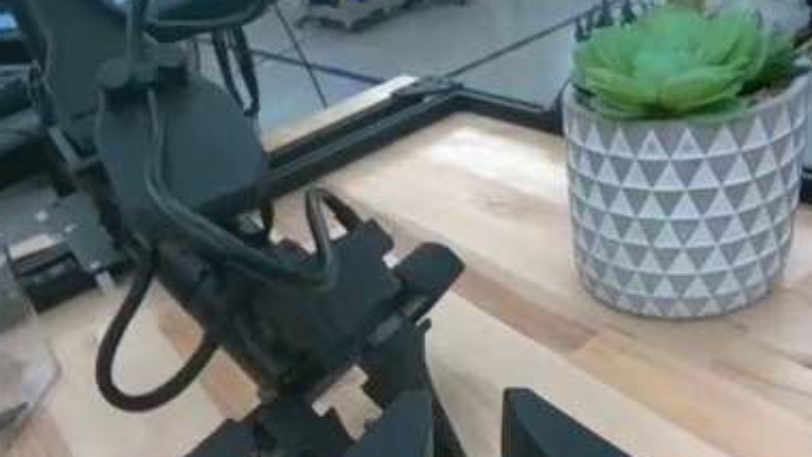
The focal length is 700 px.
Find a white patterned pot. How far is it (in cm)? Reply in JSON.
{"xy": [684, 191], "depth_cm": 36.4}
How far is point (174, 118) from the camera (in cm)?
27.6
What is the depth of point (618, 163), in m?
0.38
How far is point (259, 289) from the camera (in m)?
0.32
